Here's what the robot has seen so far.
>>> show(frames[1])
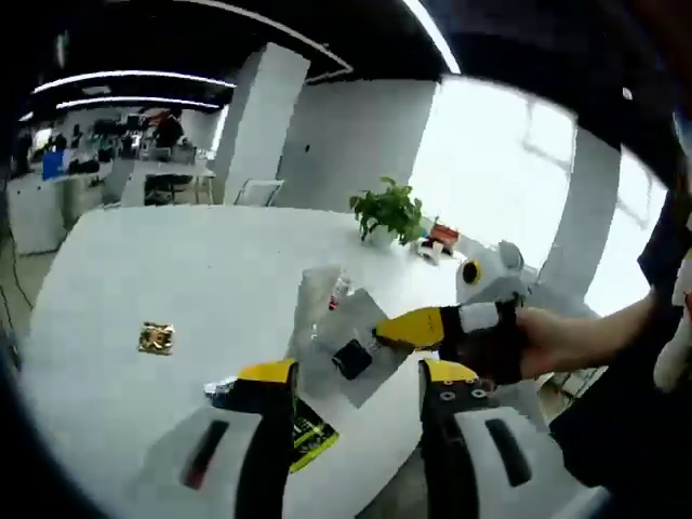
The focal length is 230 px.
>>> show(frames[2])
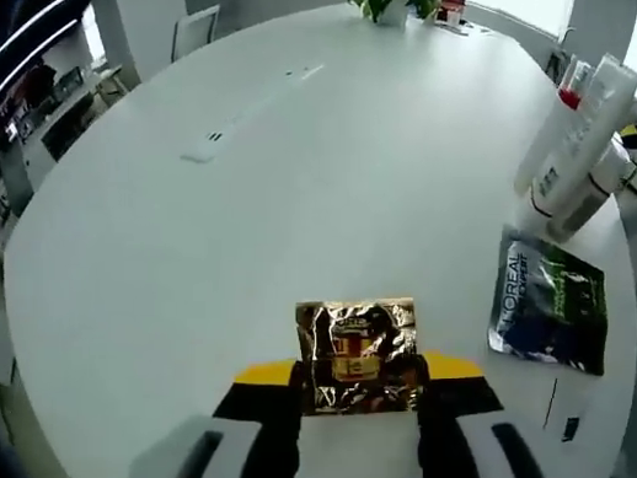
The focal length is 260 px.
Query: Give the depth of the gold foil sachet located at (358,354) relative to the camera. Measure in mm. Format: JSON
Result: {"value_mm": 110}
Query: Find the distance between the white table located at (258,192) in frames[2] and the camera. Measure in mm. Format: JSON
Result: {"value_mm": 240}
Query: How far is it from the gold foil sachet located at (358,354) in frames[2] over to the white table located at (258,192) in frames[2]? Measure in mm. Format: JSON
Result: {"value_mm": 179}
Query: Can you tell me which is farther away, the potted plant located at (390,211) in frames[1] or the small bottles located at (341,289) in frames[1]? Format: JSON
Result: {"value": "potted plant"}
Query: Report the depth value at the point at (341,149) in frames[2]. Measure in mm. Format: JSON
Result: {"value_mm": 264}
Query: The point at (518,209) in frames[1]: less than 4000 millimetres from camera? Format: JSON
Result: {"value": true}
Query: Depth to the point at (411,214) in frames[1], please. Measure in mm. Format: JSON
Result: {"value_mm": 1047}
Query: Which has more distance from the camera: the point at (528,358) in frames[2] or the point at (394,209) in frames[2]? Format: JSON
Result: {"value": "point at (394,209) in frames[2]"}
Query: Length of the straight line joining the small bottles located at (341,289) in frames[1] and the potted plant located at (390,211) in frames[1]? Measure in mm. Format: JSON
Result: {"value_mm": 790}
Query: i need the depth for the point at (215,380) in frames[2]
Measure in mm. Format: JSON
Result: {"value_mm": 153}
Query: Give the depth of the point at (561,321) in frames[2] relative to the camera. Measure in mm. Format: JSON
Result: {"value_mm": 137}
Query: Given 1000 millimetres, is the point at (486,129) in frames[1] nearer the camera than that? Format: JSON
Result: {"value": false}
